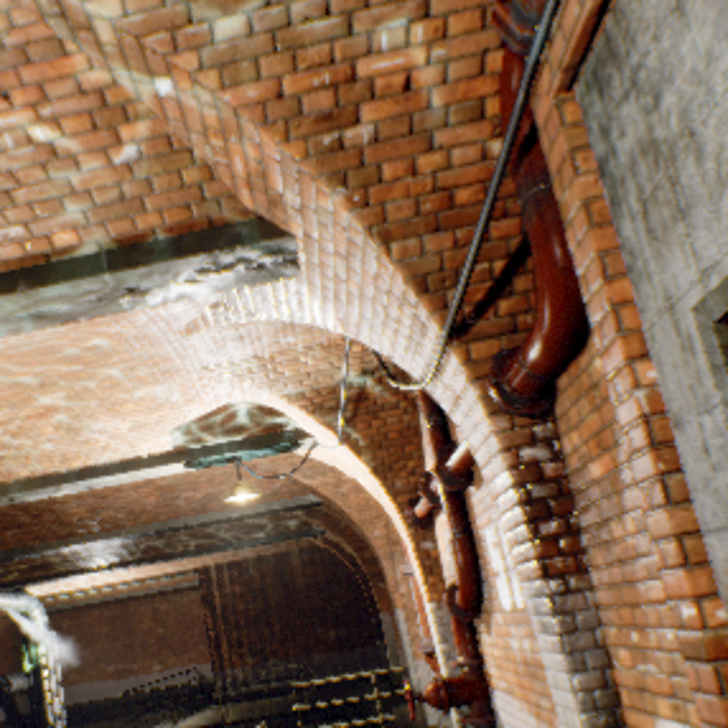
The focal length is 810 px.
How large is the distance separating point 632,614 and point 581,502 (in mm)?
597

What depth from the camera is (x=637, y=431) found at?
280 cm

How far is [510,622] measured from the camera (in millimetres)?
5960

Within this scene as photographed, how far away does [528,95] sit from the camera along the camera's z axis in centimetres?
323

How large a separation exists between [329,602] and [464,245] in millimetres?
20356

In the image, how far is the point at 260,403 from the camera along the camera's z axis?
8.64 m

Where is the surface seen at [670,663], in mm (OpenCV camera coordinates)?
(1156, 1173, 3252)

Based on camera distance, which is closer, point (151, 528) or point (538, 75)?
point (538, 75)

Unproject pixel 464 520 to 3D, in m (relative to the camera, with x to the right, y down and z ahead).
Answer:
(0.78, 1.32, 6.78)

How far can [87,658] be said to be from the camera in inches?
1235

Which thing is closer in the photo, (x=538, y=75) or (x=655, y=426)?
(x=655, y=426)

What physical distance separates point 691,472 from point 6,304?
3603mm

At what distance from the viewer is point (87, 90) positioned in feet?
11.8

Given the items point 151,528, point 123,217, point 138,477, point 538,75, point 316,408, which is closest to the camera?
point 538,75

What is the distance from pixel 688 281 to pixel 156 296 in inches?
125

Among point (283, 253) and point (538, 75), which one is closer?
point (538, 75)

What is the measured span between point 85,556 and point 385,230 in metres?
15.9

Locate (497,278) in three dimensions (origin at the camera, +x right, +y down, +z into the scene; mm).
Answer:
(607, -383, 4172)

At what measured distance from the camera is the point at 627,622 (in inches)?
143

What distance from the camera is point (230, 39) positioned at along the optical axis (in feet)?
11.2

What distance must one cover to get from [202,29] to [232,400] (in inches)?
213

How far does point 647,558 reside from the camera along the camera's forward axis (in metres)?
3.32

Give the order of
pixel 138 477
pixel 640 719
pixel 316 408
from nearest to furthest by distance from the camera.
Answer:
pixel 640 719 → pixel 316 408 → pixel 138 477
